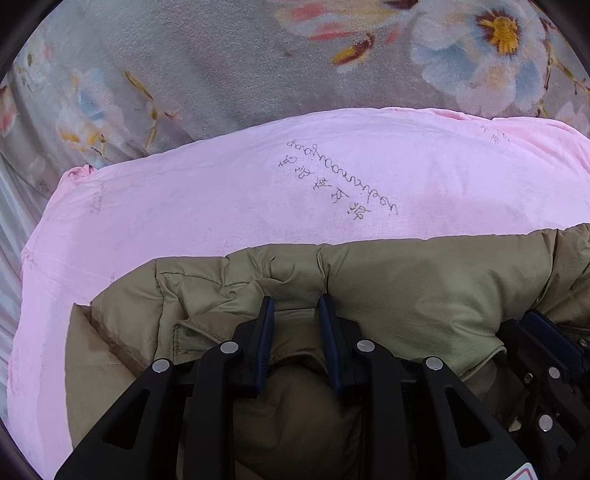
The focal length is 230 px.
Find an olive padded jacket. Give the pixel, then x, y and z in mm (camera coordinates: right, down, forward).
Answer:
(405,288), at (48, 18, 91)

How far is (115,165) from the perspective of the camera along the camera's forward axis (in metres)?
0.314

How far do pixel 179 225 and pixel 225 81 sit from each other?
7.19 inches

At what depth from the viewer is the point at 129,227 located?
0.199 metres

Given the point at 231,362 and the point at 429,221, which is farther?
the point at 429,221

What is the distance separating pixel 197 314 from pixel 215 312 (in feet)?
0.051

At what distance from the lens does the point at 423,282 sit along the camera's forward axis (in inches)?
3.42

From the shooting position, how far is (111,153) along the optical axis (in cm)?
30.9

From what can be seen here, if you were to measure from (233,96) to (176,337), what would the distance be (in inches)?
10.43

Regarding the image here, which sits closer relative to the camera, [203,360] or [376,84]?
[203,360]

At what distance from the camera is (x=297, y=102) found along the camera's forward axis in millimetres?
234

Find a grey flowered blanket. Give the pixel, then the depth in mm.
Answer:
(229,74), 200 mm

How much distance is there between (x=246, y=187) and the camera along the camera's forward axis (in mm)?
175

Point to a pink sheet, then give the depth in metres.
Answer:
[221,206], 0.173 metres

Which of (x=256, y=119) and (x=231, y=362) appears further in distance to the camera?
(x=256, y=119)

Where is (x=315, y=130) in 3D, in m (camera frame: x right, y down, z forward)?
(0.017, -0.107, 0.189)

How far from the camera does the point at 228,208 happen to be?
16.9 centimetres

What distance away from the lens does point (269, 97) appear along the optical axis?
9.06 inches

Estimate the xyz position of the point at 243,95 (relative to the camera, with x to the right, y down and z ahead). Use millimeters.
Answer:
(-64, -185, 227)

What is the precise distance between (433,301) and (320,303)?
5.2cm
